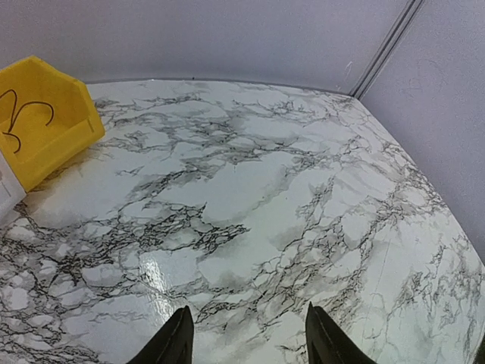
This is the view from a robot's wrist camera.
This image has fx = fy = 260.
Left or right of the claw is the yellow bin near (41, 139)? Left
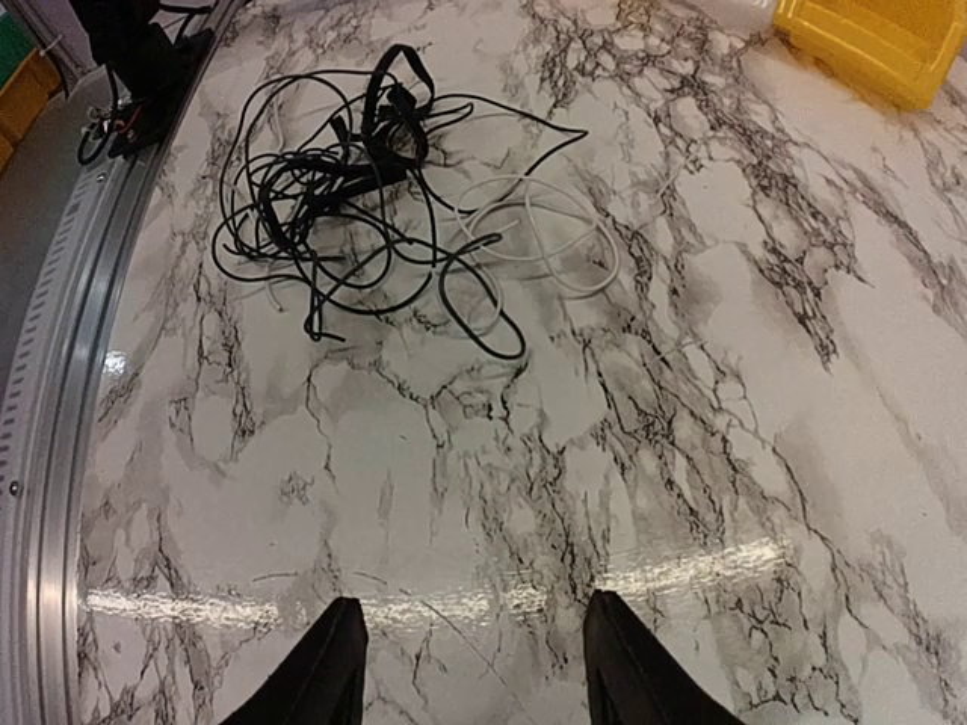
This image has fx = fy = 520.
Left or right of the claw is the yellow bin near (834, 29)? Right
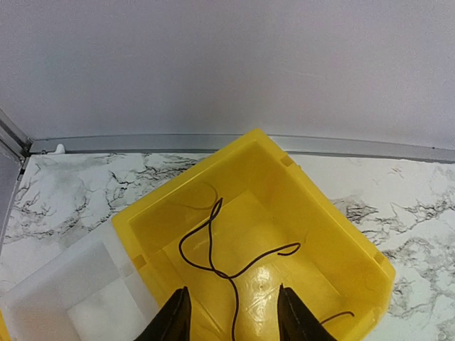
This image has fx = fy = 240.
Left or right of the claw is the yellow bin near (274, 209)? Right
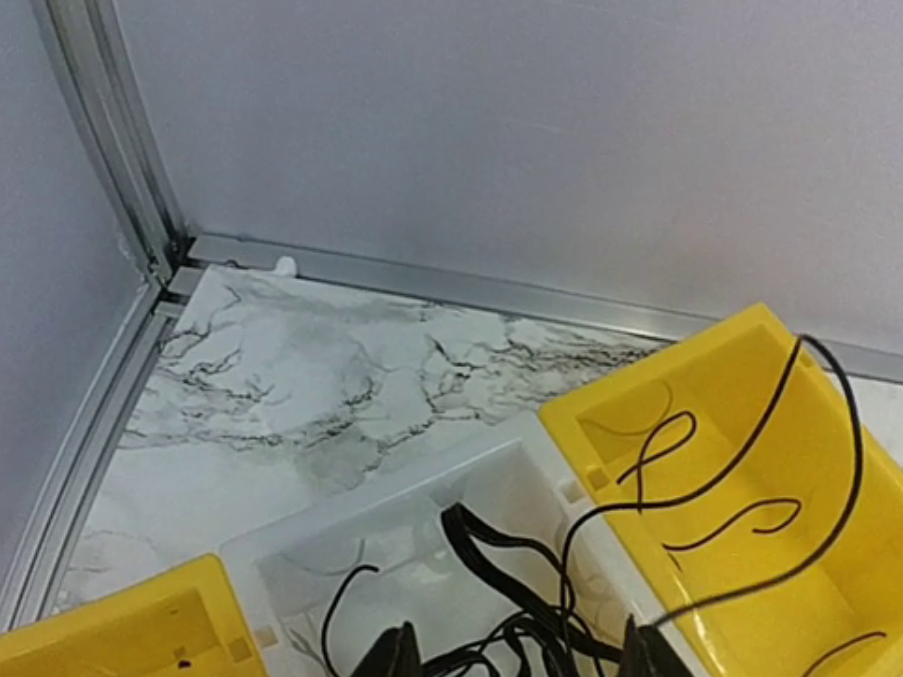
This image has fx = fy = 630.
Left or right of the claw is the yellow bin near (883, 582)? Right
